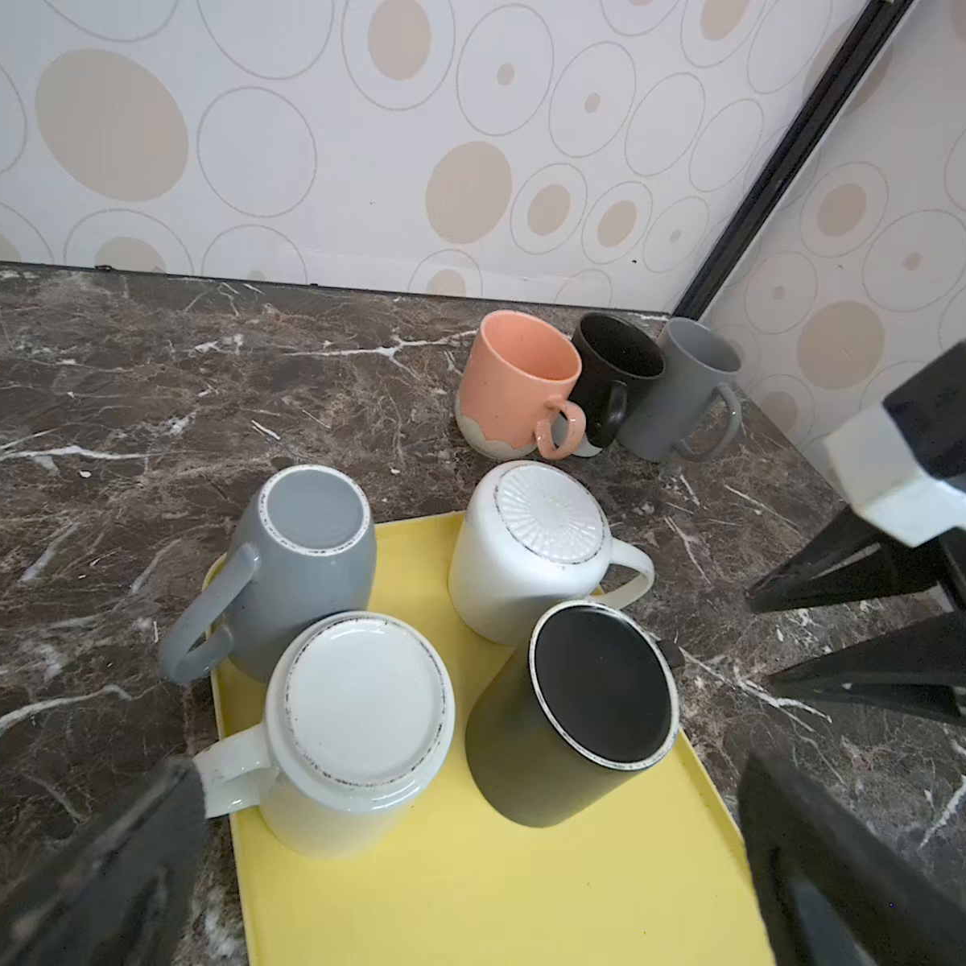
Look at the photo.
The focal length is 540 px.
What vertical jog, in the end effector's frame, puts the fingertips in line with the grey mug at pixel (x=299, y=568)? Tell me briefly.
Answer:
Move 5.3 cm down.
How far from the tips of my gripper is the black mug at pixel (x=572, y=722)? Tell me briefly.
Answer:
I estimate 15.9 cm.
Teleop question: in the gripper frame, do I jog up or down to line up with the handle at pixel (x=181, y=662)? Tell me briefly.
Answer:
Move the gripper down.
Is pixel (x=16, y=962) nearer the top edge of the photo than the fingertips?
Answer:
Nope.
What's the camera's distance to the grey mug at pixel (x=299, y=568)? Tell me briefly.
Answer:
About 24.4 cm.
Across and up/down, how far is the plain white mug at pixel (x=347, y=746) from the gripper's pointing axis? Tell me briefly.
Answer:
Move 4.8 cm to the left and 9.8 cm down.
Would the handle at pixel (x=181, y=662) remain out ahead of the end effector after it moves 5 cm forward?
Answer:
yep
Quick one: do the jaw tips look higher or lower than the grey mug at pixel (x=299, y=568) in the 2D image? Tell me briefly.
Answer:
In the 2D image, the jaw tips appear lower than the grey mug at pixel (x=299, y=568).
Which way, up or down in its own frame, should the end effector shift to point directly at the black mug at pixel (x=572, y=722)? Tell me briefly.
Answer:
Go down.
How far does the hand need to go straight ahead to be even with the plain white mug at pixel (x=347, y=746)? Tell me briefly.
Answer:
Approximately 9.0 cm.
